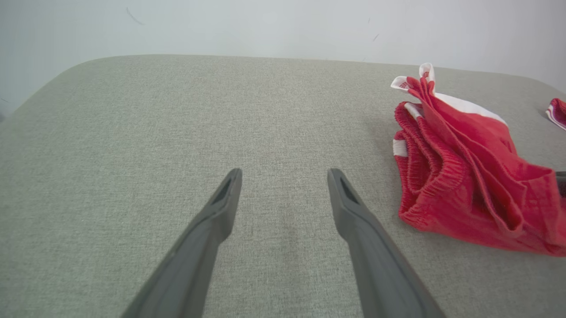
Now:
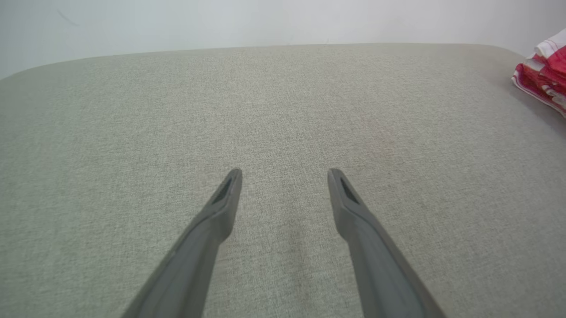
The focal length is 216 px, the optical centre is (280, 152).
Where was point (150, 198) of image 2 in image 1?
[214, 179]
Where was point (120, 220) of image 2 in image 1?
[190, 193]
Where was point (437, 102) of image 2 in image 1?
hidden
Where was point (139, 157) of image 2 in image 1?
[205, 144]
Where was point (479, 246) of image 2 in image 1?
[500, 259]
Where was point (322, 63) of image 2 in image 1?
[362, 80]
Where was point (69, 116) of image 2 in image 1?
[143, 103]
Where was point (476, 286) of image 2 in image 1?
[494, 293]
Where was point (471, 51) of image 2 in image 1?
[507, 81]
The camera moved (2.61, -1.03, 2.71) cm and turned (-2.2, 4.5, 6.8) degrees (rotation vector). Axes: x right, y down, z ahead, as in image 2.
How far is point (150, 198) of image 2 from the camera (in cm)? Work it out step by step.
Match in image 1: (214, 179)
Lens distortion: small
Corrected for the turn = (214, 179) rotated by (2.2, -4.5, -6.8) degrees = (199, 180)
Shift in x = 199 − 150 = 49 px
Pixels from centre = 199 − 280 = -81 px
Depth = (focal length × move right − pixels from centre × move ahead) / shift = (216 × 2.61 − (-81) × 2.71) / 49 = (563.76 − (-219.51)) / 49 = 783.27 / 49 = 16.0 cm
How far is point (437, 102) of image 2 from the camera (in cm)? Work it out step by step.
Match in image 1: hidden, so can't triangulate
Estimated depth ≈ 24.8 cm
